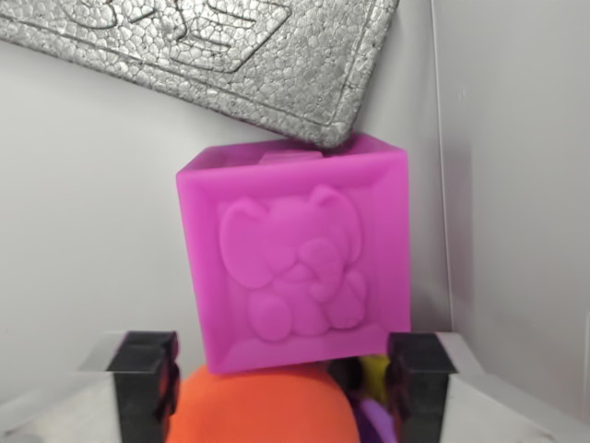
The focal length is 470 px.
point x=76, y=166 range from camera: 6.2 in
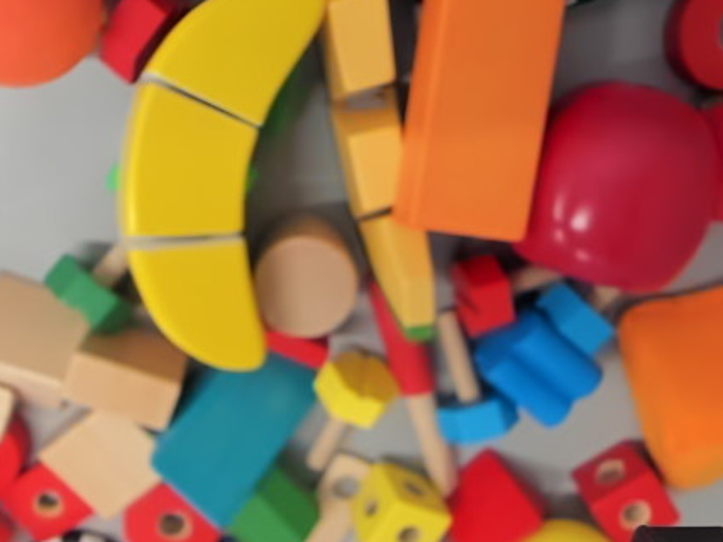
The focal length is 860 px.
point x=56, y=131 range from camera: 13.9 in
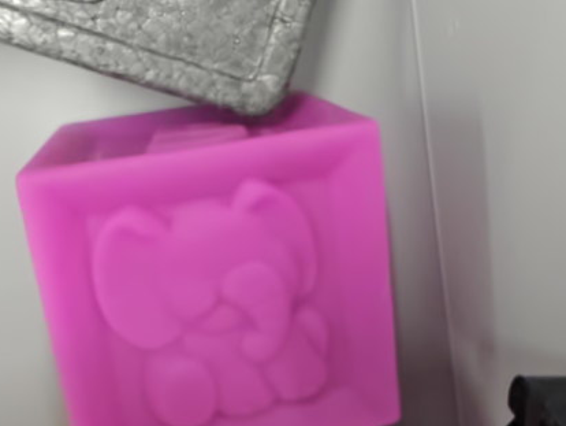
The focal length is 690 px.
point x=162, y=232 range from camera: 4.2 in
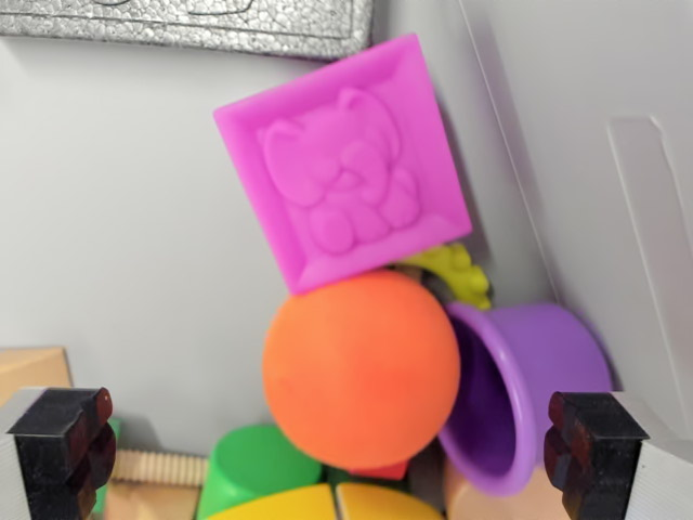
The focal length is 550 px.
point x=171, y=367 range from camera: 8.7 in
